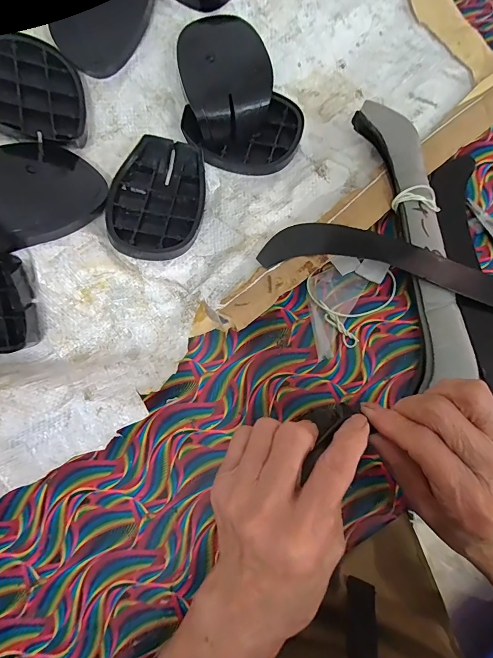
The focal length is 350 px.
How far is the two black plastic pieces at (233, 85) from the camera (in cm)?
34.9
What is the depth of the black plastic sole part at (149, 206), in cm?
34.0
